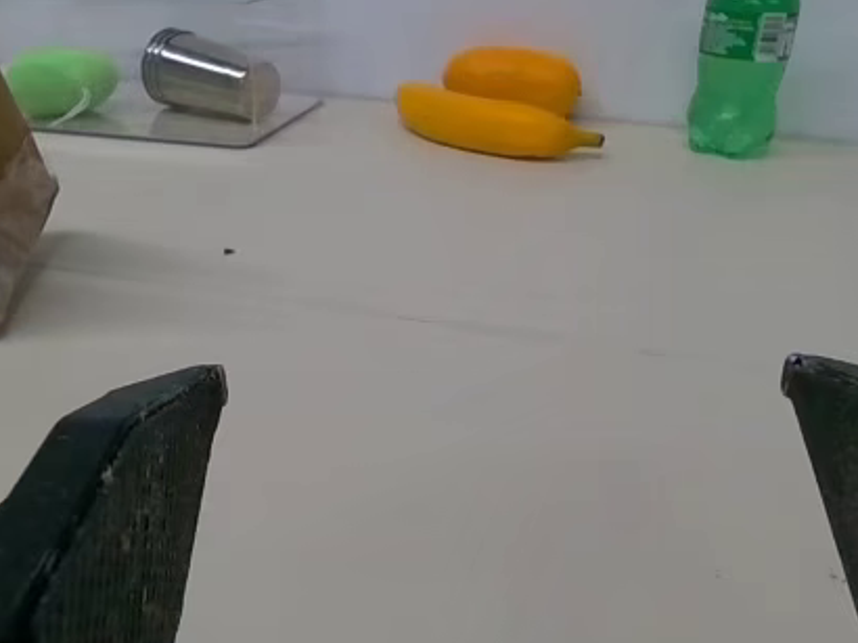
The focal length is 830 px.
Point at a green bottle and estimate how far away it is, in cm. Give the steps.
Pixel: (741, 36)
Endpoints: (702, 24), (793, 41)
Size in pixels = sqrt((793 - 702)**2 + (41 - 24)**2) = 93 px
True size ~ 6.1 cm
Depth = focal length * true size / size in pixels = 830 * 6.1 / 93 = 54.4 cm
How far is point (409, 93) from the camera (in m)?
0.62
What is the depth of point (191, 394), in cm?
9.2
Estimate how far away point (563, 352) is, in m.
0.32
